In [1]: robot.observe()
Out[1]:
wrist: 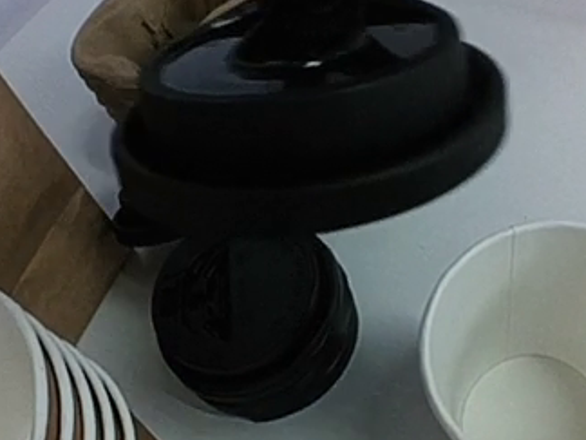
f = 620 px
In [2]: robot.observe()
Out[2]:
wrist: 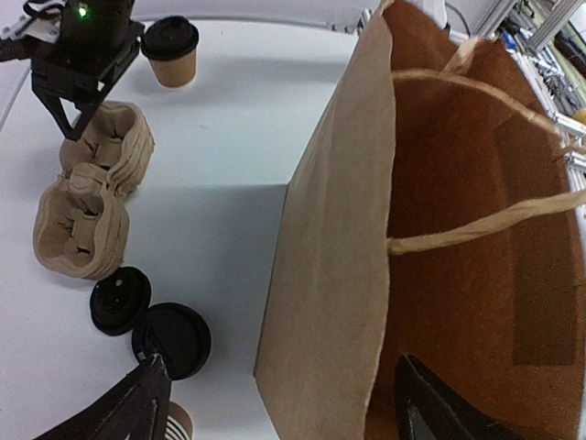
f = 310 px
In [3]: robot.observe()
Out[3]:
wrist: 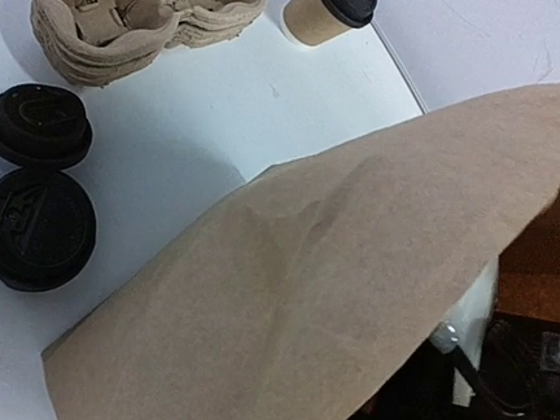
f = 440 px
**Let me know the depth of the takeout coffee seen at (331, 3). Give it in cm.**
44.7

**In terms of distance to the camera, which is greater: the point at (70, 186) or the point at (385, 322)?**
point at (70, 186)

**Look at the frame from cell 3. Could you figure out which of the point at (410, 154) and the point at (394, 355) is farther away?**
point at (410, 154)

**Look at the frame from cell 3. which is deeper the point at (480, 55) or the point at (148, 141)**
point at (480, 55)

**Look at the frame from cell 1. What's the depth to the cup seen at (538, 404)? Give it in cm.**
24.4

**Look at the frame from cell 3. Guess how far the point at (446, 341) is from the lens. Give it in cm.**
15.4

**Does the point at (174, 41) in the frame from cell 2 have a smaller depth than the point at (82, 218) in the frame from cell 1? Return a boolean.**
false

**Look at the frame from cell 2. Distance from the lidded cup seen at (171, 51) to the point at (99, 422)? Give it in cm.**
43.9

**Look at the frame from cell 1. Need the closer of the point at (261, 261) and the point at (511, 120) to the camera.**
point at (261, 261)

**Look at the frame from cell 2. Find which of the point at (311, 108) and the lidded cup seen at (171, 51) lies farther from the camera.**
point at (311, 108)

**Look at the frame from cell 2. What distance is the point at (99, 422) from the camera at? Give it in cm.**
5.1

